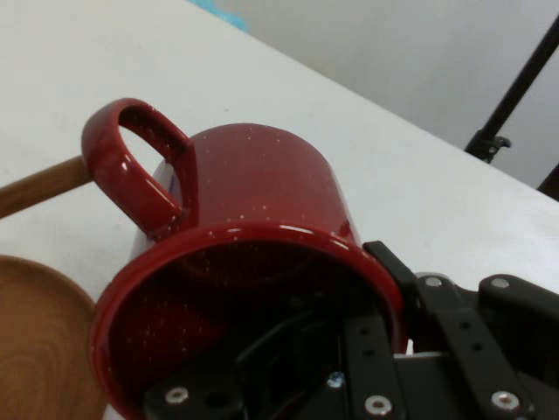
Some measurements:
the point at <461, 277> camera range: 40.3 cm.
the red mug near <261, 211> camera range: 14.0 cm.
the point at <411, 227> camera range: 42.5 cm.
